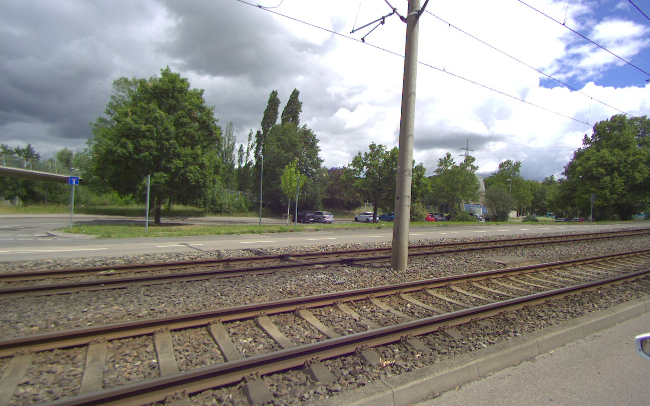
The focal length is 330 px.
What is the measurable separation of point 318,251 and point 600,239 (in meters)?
13.5

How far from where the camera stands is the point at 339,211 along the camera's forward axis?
52636mm

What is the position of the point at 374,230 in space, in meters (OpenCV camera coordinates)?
(2.74, 1.39, 19.19)

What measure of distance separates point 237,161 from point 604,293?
226ft

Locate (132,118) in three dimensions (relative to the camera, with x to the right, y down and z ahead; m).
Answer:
(-13.07, -5.57, 22.30)

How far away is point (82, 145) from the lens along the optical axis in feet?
101

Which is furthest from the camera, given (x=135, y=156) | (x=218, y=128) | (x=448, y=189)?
(x=448, y=189)

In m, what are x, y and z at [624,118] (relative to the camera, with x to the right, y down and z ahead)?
(37.86, -10.71, 42.55)

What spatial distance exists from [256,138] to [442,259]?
201 ft

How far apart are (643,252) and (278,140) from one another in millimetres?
39190

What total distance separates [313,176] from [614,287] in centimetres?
4210

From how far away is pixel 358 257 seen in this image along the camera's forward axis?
27.1ft

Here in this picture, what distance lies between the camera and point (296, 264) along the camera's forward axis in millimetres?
7259

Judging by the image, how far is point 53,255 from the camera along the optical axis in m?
8.59

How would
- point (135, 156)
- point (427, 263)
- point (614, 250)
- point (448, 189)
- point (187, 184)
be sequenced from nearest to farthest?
point (427, 263)
point (614, 250)
point (135, 156)
point (187, 184)
point (448, 189)

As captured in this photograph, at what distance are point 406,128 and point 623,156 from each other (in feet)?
158

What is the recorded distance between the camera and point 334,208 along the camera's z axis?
176ft

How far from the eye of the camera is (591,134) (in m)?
45.6

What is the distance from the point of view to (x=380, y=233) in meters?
17.0

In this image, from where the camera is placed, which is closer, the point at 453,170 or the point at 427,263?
the point at 427,263

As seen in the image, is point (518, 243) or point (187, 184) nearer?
point (518, 243)

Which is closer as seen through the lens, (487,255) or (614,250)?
(487,255)

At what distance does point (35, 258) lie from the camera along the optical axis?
823cm
